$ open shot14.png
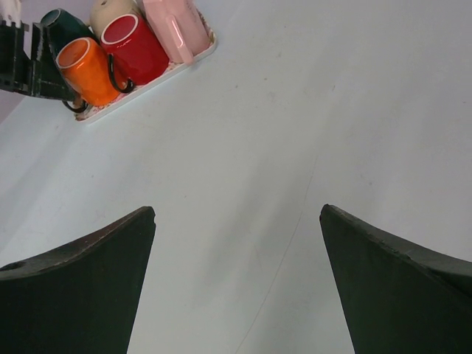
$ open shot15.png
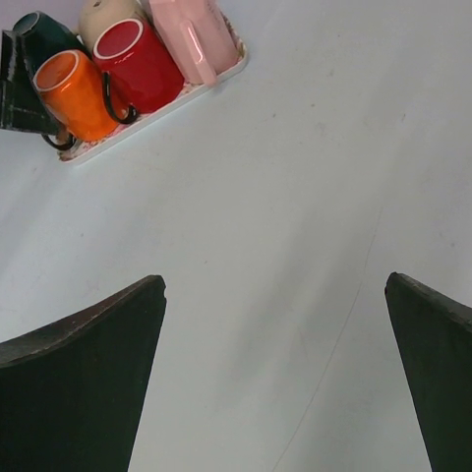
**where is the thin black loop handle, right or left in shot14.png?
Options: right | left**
left

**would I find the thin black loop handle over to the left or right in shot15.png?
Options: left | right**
left

